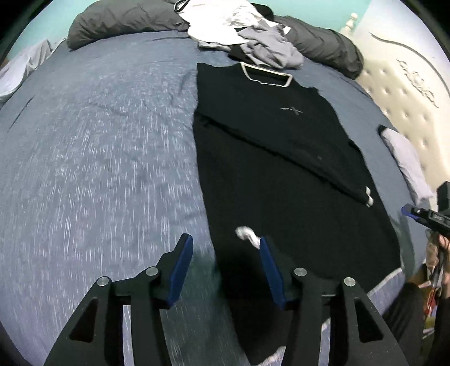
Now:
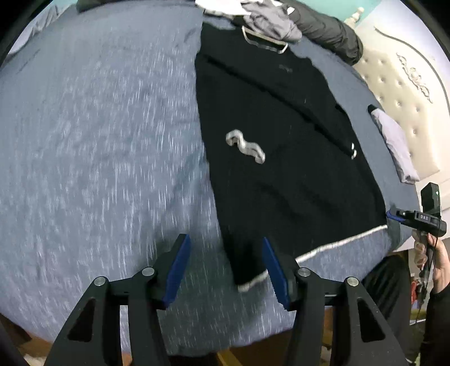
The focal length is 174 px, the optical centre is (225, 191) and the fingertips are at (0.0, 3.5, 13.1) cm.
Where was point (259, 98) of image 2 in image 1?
[269, 168]
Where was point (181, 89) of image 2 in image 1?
[181, 169]
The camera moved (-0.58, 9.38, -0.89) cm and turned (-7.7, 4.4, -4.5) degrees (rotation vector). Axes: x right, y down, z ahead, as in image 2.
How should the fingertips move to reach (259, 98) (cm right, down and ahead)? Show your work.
In image 1: (269, 168)
Lens distortion: too large to triangulate
Estimated depth ≈ 26.3 cm
Right of the camera ≈ 5.7 cm
Down from the camera ≈ -15.7 cm
From the fingertips = (right, down, depth) − fingertips = (5.7, -15.7, 26.3) − (0.0, 3.5, 13.1) = (5.7, -19.2, 13.2) cm
Is that point where the fingertips would close? no
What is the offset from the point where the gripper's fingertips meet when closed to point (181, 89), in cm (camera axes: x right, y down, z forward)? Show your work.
In image 1: (181, 169)
Lens distortion: too large to triangulate
Estimated depth ≈ 23.2 cm
Right of the camera ≈ -6.9 cm
Down from the camera ≈ -15.9 cm
From the fingertips = (right, down, depth) − fingertips = (-6.9, -15.9, 23.2) − (0.0, 3.5, 13.1) = (-6.9, -19.4, 10.1) cm
Is that point where the fingertips would close? no
